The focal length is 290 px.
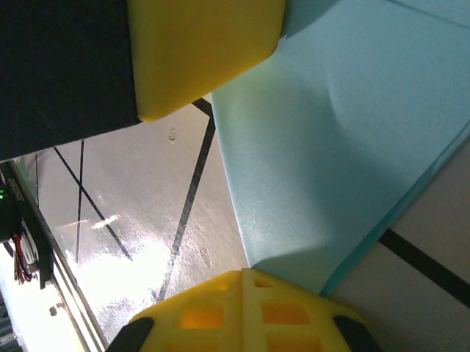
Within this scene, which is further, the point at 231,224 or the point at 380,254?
the point at 231,224

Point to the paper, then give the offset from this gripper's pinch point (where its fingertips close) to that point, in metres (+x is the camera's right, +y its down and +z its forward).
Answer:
(330, 146), offset (0.020, -0.042, -0.025)

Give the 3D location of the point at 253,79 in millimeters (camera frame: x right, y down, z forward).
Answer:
(5, -27, 79)

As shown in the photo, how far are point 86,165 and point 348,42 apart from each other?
6.60 inches

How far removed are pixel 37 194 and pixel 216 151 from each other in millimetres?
275

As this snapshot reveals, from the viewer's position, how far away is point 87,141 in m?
0.171

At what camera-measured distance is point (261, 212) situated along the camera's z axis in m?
0.086

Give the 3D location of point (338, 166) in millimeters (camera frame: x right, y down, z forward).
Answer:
(24, -3, 67)

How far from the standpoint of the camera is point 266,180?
83 millimetres

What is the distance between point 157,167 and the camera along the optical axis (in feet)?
0.400

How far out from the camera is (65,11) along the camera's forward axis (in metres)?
0.043

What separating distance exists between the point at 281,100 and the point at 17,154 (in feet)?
0.195

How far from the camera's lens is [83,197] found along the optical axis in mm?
192

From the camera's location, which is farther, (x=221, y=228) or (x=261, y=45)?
(x=221, y=228)

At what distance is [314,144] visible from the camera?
0.231ft

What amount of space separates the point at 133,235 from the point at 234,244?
7.5 cm

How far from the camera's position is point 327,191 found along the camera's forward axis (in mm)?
70
